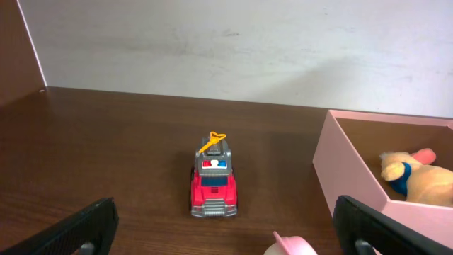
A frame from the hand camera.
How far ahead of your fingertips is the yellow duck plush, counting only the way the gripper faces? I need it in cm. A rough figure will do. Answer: 17 centimetres
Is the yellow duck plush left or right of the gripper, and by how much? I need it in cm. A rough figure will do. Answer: 26 centimetres to the right
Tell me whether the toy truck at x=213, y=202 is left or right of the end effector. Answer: left
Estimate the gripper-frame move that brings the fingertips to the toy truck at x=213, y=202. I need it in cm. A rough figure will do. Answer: 2 centimetres to the left, 13 centimetres down, 14 centimetres forward
